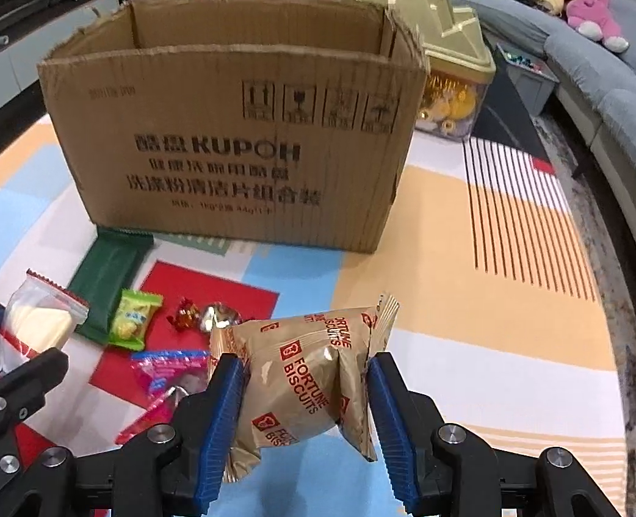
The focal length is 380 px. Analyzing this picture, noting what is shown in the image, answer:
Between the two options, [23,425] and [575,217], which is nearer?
[23,425]

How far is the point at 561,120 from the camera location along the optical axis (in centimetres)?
141.7

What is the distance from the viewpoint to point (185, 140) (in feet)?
0.673

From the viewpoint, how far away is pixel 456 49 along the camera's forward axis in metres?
0.333

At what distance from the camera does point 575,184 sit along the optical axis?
111.8cm

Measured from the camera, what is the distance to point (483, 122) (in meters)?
0.457

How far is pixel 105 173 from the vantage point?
0.739 ft

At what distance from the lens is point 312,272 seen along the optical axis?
267 millimetres

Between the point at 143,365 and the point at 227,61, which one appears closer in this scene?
the point at 227,61

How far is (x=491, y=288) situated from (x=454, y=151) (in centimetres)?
18.9

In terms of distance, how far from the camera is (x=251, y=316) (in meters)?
0.237

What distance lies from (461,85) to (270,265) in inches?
11.14

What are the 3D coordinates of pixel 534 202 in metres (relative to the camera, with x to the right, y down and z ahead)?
(0.234, -0.061, 0.356)

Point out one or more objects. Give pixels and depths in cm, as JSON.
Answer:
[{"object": "open cardboard box", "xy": [233, 146], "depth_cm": 20.8}, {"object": "dark TV cabinet", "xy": [27, 57], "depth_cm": 91.5}, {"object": "yellow-green packet", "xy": [135, 320], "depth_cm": 21.2}, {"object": "gold-lidded container", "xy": [447, 85], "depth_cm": 35.9}]

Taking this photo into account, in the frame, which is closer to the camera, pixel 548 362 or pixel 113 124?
pixel 113 124

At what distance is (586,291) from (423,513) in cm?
31.6

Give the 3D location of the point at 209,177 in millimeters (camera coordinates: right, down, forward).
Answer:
(-68, -51, 228)

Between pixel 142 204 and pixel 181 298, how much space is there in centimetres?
7.5
